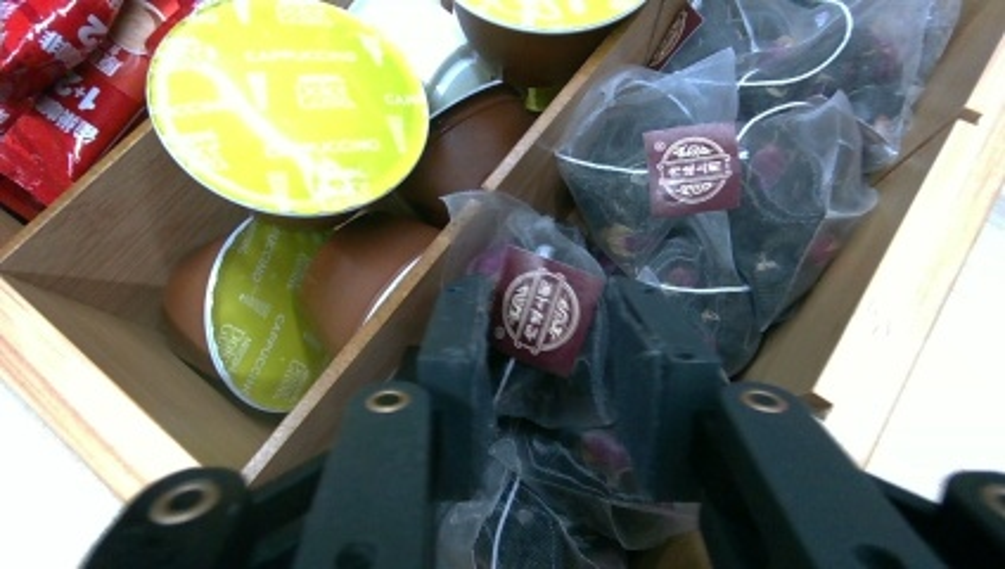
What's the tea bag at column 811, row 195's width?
1.2 inches

